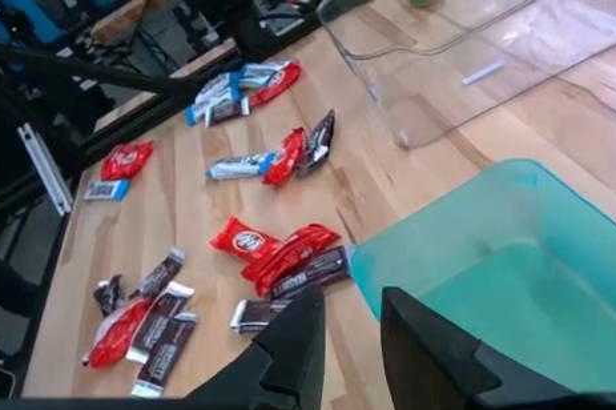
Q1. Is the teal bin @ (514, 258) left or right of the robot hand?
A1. The teal bin @ (514, 258)? right.

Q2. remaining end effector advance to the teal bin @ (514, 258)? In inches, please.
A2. Approximately 6.7 in.

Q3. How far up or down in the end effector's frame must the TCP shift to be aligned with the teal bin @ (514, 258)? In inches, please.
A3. Shift 2.3 in down.

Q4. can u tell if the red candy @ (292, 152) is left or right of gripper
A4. Hmm, left.

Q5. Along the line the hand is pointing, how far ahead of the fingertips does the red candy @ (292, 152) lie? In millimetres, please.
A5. 364 mm ahead.

